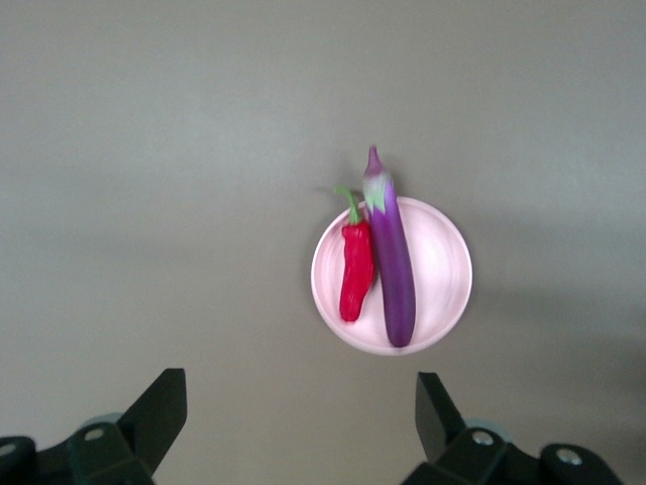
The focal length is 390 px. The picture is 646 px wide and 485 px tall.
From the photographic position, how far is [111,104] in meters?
0.524

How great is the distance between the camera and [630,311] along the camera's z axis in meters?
0.486

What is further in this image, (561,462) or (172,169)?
(172,169)

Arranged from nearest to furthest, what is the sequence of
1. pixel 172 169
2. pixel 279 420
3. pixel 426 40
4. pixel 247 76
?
pixel 426 40 → pixel 247 76 → pixel 172 169 → pixel 279 420

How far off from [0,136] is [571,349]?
832 mm

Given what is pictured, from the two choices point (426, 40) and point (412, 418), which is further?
point (412, 418)

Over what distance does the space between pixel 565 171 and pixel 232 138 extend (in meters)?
0.418

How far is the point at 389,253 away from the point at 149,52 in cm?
40.4

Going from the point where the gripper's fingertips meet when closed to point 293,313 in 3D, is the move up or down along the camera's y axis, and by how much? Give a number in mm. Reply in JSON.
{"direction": "down", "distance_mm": 30}

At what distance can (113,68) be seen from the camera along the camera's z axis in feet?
1.691

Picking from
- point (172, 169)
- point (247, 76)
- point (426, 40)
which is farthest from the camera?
point (172, 169)

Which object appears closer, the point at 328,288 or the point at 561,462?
the point at 561,462

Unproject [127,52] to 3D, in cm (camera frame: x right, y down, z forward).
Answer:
(-26.1, -25.6, 51.0)

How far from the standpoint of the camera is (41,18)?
516 millimetres

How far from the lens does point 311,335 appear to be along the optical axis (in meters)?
0.545

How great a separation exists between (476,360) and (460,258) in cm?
14.7

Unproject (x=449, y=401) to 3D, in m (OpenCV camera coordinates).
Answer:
(0.040, 0.050, 0.126)

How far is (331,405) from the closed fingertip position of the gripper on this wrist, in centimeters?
42.7

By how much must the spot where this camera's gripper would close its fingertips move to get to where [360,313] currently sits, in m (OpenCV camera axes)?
(0.057, 0.027, 0.359)

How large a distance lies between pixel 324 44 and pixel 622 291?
480mm

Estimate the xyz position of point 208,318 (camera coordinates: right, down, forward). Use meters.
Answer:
(-0.169, 0.103, 0.559)

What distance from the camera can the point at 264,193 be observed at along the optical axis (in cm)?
52.0

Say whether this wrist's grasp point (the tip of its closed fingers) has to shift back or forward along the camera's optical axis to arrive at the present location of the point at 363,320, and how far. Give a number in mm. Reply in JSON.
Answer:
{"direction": "forward", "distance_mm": 359}

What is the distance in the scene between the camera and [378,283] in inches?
20.21

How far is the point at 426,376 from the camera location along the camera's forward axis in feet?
0.466

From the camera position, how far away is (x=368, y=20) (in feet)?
1.542

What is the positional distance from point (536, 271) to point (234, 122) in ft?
1.414
